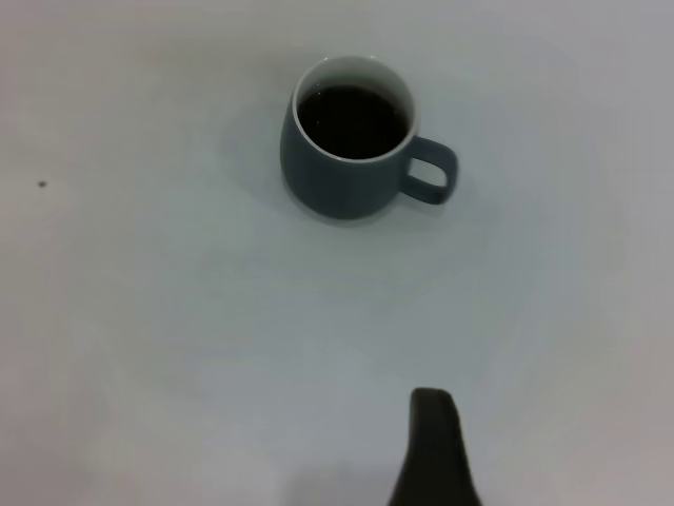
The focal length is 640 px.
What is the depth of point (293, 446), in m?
0.407
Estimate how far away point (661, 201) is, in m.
0.498
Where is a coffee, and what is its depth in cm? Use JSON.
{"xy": [350, 121], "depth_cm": 44.7}
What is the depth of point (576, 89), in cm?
52.7
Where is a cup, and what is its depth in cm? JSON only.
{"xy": [342, 189], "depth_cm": 41.7}
